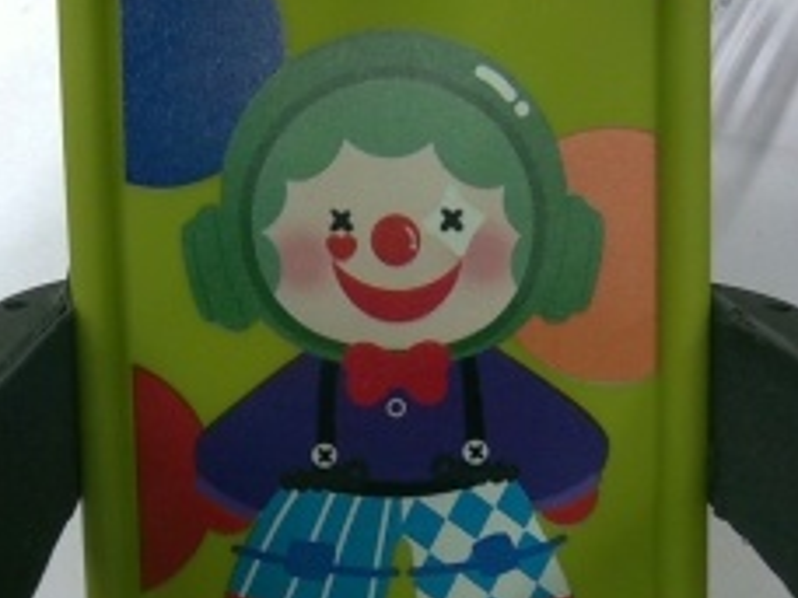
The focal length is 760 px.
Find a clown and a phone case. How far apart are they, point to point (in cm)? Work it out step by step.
Clown: pixel (397, 236), depth ≈ 8.1 cm
Phone case: pixel (386, 33), depth ≈ 8.0 cm
Difference across the image ≈ 2.1 cm
Depth difference = 8.1 − 8.0 = 0.1 cm
Straight-line distance = √(difference across the image² + depth difference²) = √(2.1² + 0.1²) = 2.1 cm
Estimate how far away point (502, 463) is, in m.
0.083
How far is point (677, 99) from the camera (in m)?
0.080
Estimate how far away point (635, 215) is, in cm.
8.2
